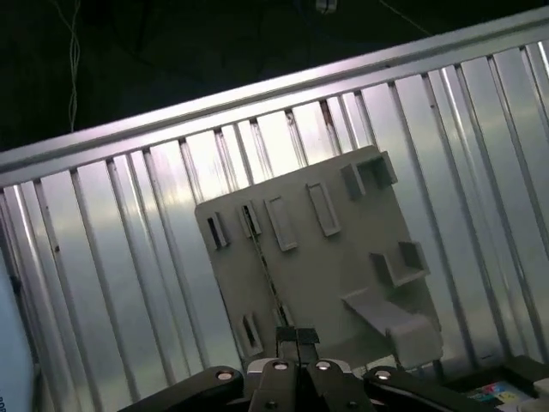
**Tell me which of point x=410, y=81 and point x=25, y=334 is more distant from the lens. Answer in a sentence.**
That's point x=410, y=81.

**Tell me which of point x=532, y=223 and point x=193, y=62 is more distant from the lens. Answer in a sentence.**
That's point x=193, y=62.

**Tell me which of point x=114, y=104 and point x=94, y=148 is more distant from the lens. Answer in a sentence.**
That's point x=114, y=104.

**i need the depth for the grey tray near x=343, y=258
Tell me briefly.**
About 357 millimeters from the camera.

**How far into the scene is point x=298, y=96, counting from the camera? Answer in a sentence.**
Its depth is about 370 millimeters.

